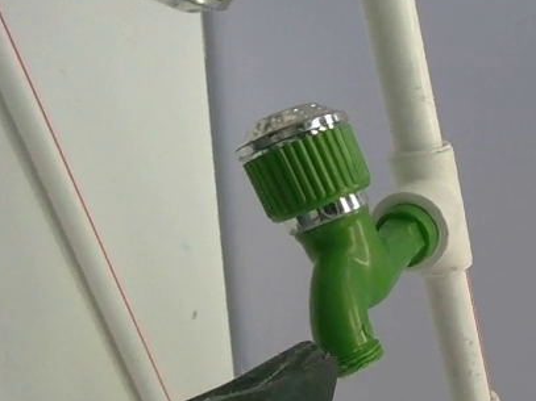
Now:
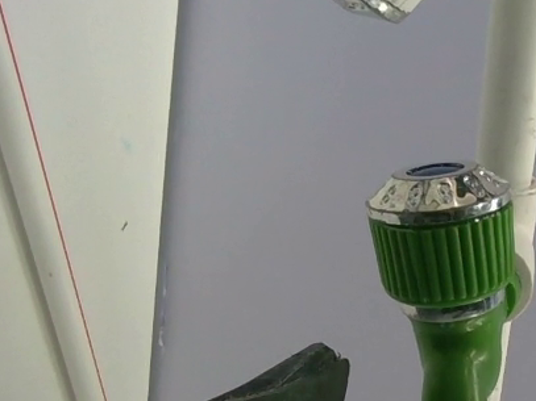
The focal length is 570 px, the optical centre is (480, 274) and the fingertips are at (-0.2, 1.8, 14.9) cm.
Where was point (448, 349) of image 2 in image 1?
[328, 249]
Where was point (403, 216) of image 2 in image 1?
[253, 145]
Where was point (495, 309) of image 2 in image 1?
[367, 221]
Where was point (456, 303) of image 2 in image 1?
[313, 207]
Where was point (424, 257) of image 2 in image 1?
[273, 172]
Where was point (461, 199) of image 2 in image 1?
[294, 119]
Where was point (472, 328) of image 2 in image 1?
[340, 228]
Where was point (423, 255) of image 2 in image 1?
[272, 172]
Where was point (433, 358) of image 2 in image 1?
[311, 259]
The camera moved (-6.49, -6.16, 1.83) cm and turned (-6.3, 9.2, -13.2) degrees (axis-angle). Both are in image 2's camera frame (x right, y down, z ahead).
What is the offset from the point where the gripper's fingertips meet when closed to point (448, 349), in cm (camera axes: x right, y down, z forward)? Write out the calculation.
Match in image 1: (328, 249)
Lens distortion: small
Without the rotation = (328, 249) rotated by (6.3, -9.2, 13.2) degrees = (241, 135)
Shift in y = 135 − 349 = -214 px
Pixels from centre = 135 − 274 = -139 px
Depth = (focal length × move down − pixels from centre × move ahead) / shift = (570 × (-6.16) − (-139) × 1.83) / (-214) = (-3511.2 − (-254.37)) / (-214) = -3256.83 / (-214) = 15.2 cm
Right of the camera = (x − centre x) × depth / focal length = (448 − 480) × 15.2 / 570 = -0.9 cm
Down from the camera = (y − centre y) × depth / focal length = (349 − 274) × 15.2 / 570 = 2.0 cm
Offset = (right, down, depth) − fingertips = (-0.9, 2.0, 15.2) − (-0.2, 1.8, 14.9) = (-0.7, 0.2, 0.3) cm
Would closing now pinch that exact spot? yes
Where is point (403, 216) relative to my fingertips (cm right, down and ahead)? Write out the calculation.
Match in image 1: (253, 145)
Lens distortion: small
Without the rotation = (253, 145) rotated by (6.3, -9.2, 13.2) degrees = (177, -2)
Shift in x = 177 − 403 = -226 px
Pixels from centre = 177 − 480 = -303 px
Depth = (focal length × move right − pixels from centre × move ahead) / shift = (570 × (-6.49) − (-303) × 1.83) / (-226) = (-3699.3 − (-554.49)) / (-226) = -3144.81 / (-226) = 13.9 cm
Right of the camera = (x − centre x) × depth / focal length = (403 − 480) × 13.9 / 570 = -1.9 cm
Down from the camera = (y − centre y) × depth / focal length = (216 − 274) × 13.9 / 570 = -1.4 cm
Offset = (right, down, depth) − fingertips = (-1.9, -1.4, 13.9) − (-0.2, 1.8, 14.9) = (-1.7, -3.2, -1.0) cm
Would closing now pinch that exact spot? no
